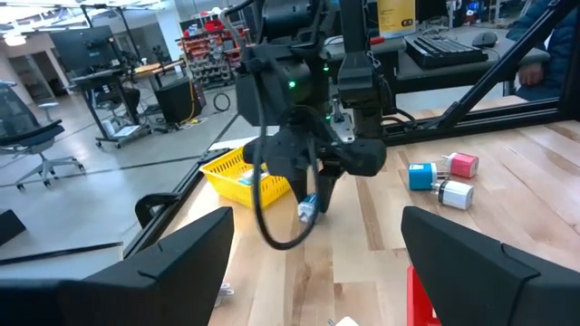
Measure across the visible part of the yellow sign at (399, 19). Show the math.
Real size ~ 10.6 cm
Opposite edges: (378, 19), (415, 19)
Apparent size = 415 - 378 = 37 px
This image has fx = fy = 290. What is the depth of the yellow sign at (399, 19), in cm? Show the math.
Distance from the camera = focal length * real size / apparent size = 290 * 10.6 / 37 = 83.1 cm
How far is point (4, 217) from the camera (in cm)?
235.5
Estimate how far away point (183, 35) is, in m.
4.862
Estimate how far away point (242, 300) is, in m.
0.319
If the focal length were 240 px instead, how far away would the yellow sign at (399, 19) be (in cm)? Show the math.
Distance from the camera = focal length * real size / apparent size = 240 * 10.6 / 37 = 68.8 cm
